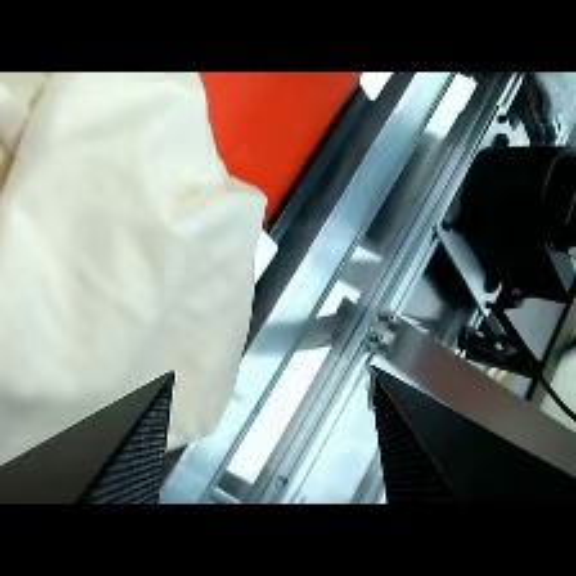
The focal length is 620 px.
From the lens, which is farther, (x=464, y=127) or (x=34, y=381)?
(x=464, y=127)

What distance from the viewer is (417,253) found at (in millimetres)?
513

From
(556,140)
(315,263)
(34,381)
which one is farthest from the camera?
(556,140)

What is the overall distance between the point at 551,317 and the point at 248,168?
0.542m

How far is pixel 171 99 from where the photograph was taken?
0.333 meters

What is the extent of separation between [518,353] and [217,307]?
0.342 meters

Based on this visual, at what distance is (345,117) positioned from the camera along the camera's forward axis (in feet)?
1.544

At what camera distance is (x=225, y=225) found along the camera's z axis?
37.7 cm

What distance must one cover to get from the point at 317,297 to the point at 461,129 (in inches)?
8.94

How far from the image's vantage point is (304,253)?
1.451 ft

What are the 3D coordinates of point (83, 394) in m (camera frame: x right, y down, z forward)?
(-0.100, 0.052, 0.333)

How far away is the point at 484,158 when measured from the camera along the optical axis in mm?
540

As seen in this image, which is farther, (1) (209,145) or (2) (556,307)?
(2) (556,307)

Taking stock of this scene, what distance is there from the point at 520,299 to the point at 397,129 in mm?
265

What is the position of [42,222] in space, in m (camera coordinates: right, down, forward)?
(-0.111, -0.037, 0.303)

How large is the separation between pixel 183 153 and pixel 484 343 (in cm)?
37.2

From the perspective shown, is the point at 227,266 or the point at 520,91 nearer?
the point at 227,266

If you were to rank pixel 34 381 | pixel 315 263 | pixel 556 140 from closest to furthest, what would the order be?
pixel 34 381 < pixel 315 263 < pixel 556 140

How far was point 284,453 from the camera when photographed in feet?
1.531

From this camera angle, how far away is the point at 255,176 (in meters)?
0.416

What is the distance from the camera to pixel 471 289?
58.2 cm

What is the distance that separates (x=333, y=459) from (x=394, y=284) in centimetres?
14.9

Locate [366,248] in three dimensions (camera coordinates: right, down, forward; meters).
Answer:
(0.078, -0.040, 0.492)
